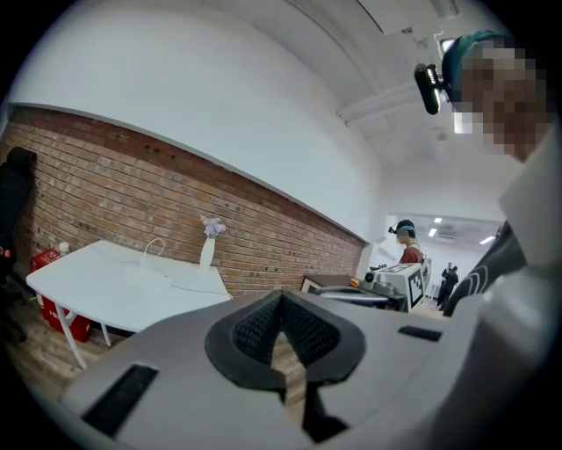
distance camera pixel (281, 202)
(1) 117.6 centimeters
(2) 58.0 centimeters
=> 1
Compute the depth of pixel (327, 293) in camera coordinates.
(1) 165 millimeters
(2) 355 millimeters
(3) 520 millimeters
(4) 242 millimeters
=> 1
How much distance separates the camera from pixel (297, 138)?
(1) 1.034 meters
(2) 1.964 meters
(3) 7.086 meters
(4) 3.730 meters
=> 1
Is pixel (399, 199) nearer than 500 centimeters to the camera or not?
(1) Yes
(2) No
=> 1
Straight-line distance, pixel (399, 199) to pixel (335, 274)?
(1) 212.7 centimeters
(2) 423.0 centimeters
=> 1
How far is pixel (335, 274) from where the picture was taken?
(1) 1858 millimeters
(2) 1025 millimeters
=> 1
